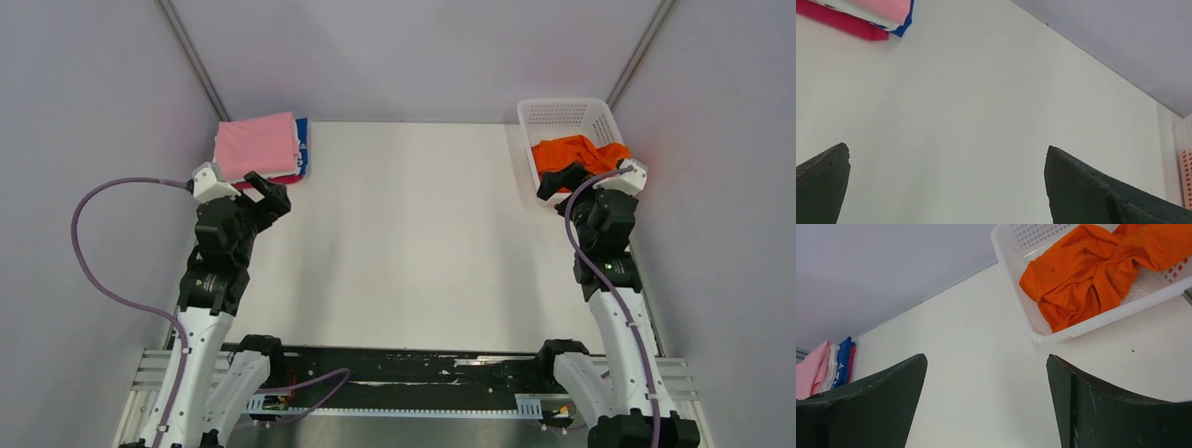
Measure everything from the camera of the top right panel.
Question: whether the spot at pixel (1105,207) is farther from the viewer than the spot at pixel (1047,109)
Answer: No

Question: Of the spot at pixel (1020,146) and the spot at pixel (1189,112), which lies nearer to the camera?
Answer: The spot at pixel (1020,146)

Question: Could you figure out which of the spot at pixel (1171,107) and the spot at pixel (905,13) is farther away?
Answer: The spot at pixel (1171,107)

